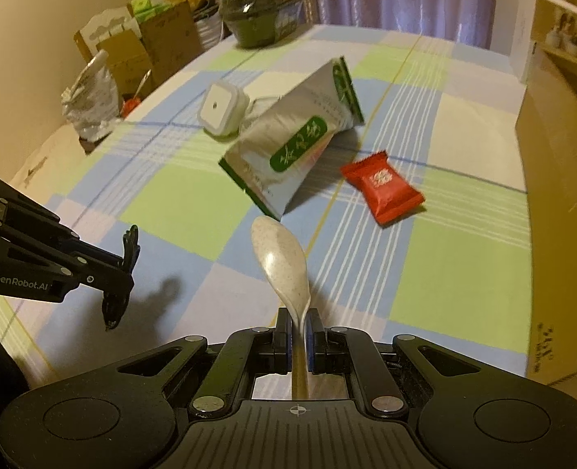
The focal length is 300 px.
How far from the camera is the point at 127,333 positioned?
0.732ft

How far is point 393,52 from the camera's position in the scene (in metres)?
0.472

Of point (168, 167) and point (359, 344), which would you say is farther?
point (168, 167)

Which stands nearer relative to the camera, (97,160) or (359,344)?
(359,344)

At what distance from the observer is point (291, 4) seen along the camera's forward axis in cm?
51.7

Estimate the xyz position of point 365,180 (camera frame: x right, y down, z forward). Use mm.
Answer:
(68, -48, 265)

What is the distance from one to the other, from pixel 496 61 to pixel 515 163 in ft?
1.145

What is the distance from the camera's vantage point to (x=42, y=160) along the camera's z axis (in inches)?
43.20

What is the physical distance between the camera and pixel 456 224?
0.241 meters

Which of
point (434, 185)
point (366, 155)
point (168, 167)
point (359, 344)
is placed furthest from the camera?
point (168, 167)

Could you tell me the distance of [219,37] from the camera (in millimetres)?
1345

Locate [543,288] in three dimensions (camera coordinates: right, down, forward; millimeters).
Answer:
(191, 39, 168)

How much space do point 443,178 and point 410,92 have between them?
18.0 centimetres

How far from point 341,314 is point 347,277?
31mm

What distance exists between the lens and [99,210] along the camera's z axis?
0.326 metres

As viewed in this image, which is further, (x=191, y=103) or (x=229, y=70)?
(x=229, y=70)

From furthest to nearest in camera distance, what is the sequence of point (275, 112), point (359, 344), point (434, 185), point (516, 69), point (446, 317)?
point (516, 69) > point (434, 185) > point (275, 112) > point (446, 317) > point (359, 344)

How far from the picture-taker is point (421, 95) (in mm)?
370

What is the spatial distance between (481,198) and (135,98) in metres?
1.217

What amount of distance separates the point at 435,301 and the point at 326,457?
0.192m

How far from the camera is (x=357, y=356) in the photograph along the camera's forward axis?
7.7 cm

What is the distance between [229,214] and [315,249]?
92 millimetres

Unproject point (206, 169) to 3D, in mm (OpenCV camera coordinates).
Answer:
(-93, -74, 334)
